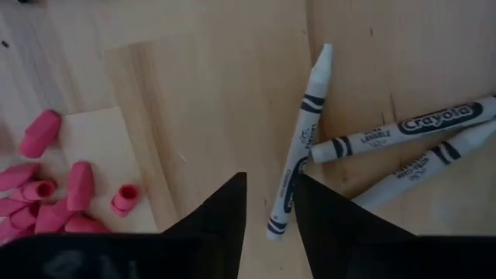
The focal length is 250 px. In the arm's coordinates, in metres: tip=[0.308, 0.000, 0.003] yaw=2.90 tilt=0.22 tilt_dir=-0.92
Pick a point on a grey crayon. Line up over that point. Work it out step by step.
Grey crayon: pixel (301, 139)
Spot straight below the gripper: (274, 176)
Gap right in the picture ≈ 0.012 m
Gap up in the picture ≈ 0.019 m
Picture right, in the arm's axes = (cos(yaw), sin(yaw)) = (cos(2.90), sin(2.90)) = (-0.971, 0.239)
Picture up, in the arm's axes = (-sin(yaw), cos(yaw)) = (-0.239, -0.971)
Move = gap right × picture right + gap up × picture up = 0.012 × (-0.971, 0.239) + 0.019 × (-0.239, -0.971) = (-0.016, -0.016) m
Target = tip + move = (0.308, 0.000) + (-0.016, -0.016) = (0.292, -0.016) m
Length of the move = √((-0.016)² + (-0.016)²) = 0.023 m
Lined up before the move (within 0.02 m)? 0.023 ≥ 0.02, so no
